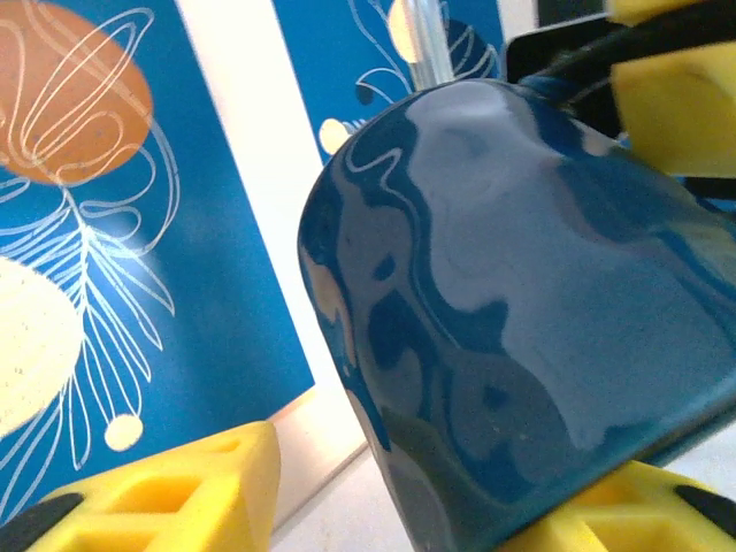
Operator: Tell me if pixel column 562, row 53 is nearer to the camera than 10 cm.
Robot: nope
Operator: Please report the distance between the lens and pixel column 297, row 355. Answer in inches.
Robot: 23.9 in
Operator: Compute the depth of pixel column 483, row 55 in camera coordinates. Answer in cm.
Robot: 70.4 cm
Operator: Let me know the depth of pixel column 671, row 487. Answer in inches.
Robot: 2.5 in
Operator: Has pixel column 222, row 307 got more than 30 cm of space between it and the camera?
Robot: yep
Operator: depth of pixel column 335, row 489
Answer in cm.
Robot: 60.9 cm
